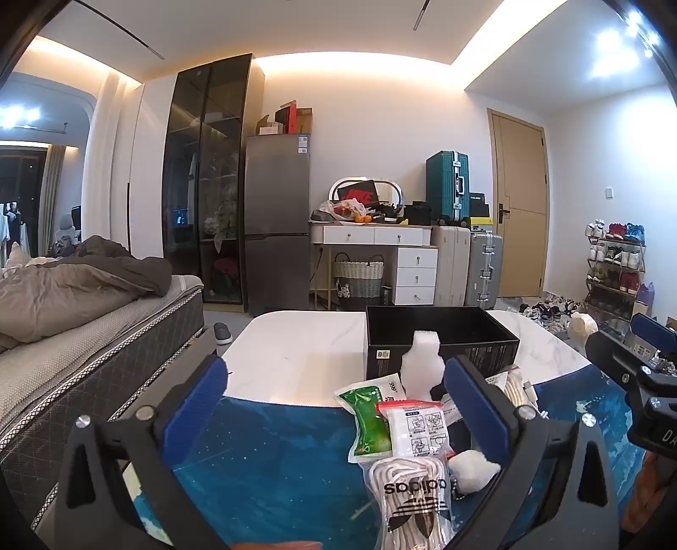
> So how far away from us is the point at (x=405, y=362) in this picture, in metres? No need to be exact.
0.21
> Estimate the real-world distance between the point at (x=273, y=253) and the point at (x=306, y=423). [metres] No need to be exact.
1.73
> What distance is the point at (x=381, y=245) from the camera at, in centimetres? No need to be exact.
194
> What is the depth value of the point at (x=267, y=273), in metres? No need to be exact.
1.90
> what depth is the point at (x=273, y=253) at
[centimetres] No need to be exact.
186
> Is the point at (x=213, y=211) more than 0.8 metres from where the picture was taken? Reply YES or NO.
YES
